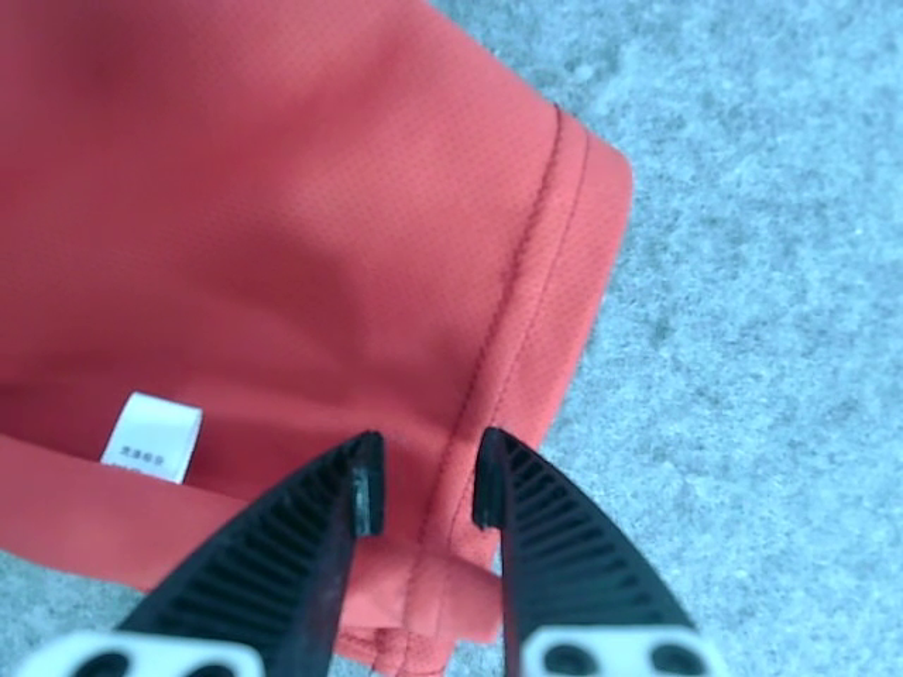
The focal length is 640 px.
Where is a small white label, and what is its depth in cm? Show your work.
Pixel: (153, 437)
Edge pixels: (116, 425), (193, 447)
Size in pixels = sqrt((193 - 116)^2 + (447 - 425)^2) = 80 px
Physical size: about 1.7 cm
Distance from the camera = focal length * physical size / size in pixels = 640 * 1.7 / 80 = 13.6 cm
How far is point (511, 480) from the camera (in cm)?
10.4
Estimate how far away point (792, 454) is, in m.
0.157
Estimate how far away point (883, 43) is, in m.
0.142
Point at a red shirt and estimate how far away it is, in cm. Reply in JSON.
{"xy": [284, 239], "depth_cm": 12.9}
